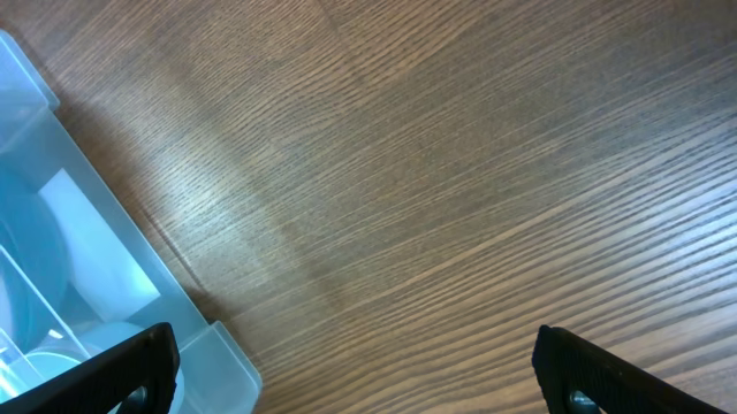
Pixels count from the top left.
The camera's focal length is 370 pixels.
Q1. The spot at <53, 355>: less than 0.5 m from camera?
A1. Yes

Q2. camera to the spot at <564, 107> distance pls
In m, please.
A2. 0.220 m

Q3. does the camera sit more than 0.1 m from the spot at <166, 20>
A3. Yes

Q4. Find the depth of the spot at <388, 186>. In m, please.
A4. 0.249 m

